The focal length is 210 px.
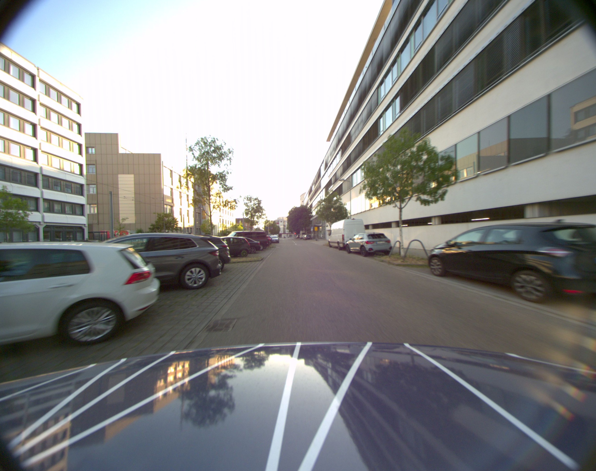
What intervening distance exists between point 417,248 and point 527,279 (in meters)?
12.3

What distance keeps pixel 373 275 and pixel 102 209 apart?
64228 millimetres

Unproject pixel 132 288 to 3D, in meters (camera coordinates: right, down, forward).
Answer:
(-2.65, 0.80, 3.33)

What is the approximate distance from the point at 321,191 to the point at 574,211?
166ft

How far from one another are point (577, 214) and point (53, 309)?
1546 centimetres

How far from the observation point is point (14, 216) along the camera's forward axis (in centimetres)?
1680

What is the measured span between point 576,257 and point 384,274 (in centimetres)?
468

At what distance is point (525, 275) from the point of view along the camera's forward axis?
13.9 ft

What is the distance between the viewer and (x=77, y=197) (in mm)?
31963

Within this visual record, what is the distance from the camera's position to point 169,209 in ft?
180

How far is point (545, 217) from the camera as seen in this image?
27.0 feet

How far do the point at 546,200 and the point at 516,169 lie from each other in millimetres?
1773

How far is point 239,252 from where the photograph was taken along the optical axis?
14.3 meters

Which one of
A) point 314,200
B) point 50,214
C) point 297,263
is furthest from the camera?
point 314,200

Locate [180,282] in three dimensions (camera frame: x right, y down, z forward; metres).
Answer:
(-3.23, 1.21, 5.72)

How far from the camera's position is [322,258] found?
44.8 ft

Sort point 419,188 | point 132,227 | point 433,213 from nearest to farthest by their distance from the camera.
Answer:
point 419,188
point 433,213
point 132,227

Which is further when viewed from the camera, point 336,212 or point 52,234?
point 52,234

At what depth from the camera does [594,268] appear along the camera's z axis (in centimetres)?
359

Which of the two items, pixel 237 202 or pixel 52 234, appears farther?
pixel 52 234

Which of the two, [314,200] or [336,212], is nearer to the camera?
[336,212]

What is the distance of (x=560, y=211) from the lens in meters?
8.23

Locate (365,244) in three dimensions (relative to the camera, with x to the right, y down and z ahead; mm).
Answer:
(3942, 401, 12488)
